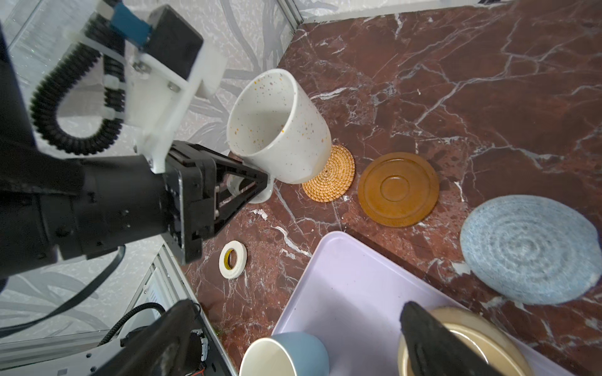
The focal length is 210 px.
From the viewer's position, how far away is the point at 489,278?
0.769ft

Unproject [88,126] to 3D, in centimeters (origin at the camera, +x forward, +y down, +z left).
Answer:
(43.4, -12.2, 41.8)

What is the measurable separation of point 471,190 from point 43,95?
15.64 inches

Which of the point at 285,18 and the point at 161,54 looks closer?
the point at 161,54

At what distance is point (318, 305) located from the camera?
1.083 feet

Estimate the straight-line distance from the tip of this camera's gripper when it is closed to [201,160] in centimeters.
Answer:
10.5

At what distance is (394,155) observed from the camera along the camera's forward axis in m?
0.330

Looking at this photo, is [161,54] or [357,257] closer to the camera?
[161,54]

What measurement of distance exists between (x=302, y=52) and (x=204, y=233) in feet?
1.817

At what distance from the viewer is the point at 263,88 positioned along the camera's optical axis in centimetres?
23.0

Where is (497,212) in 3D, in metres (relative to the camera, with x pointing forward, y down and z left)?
(0.247, 0.026, -0.239)

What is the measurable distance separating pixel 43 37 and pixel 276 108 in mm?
440

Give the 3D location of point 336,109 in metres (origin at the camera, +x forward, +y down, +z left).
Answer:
(0.434, -0.153, -0.089)

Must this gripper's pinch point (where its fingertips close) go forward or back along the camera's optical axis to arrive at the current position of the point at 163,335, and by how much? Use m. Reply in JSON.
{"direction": "back", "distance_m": 0.020}

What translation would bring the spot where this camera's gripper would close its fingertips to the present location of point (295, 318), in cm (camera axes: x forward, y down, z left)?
(24.7, 14.5, -0.5)

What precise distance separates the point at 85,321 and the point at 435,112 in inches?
36.38

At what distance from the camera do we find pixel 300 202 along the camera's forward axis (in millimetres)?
412

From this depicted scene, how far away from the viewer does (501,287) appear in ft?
0.747

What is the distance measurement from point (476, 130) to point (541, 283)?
0.593ft

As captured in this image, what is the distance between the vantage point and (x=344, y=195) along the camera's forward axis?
0.367m

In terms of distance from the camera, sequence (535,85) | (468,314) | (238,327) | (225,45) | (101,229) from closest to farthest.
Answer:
(101,229)
(468,314)
(535,85)
(238,327)
(225,45)

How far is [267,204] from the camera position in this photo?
456 millimetres

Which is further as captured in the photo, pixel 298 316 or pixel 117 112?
pixel 298 316

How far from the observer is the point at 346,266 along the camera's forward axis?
0.324 metres

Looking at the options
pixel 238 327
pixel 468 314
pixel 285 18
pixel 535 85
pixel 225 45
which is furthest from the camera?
pixel 285 18

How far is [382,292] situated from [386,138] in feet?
0.736

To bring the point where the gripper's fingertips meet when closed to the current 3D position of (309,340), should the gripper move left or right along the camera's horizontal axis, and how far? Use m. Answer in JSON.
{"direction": "right", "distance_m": 0.024}
